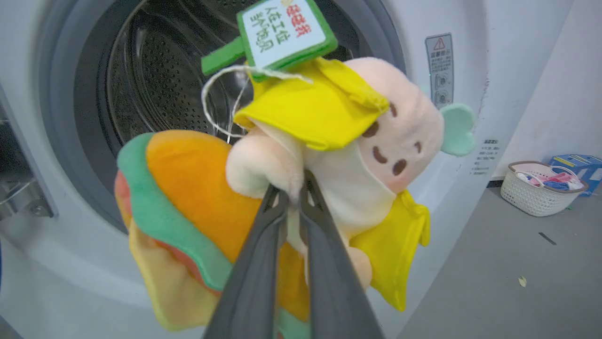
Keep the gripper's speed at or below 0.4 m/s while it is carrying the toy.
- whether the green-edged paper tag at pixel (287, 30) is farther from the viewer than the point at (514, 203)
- no
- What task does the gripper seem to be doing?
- Moving a plush toy into or out of a washing machine
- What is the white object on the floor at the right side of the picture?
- A basket with things in it
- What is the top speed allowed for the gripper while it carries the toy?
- The gripper may move at up to 0.4 m/s while carrying the toy.
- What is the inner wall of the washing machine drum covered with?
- Small round holes
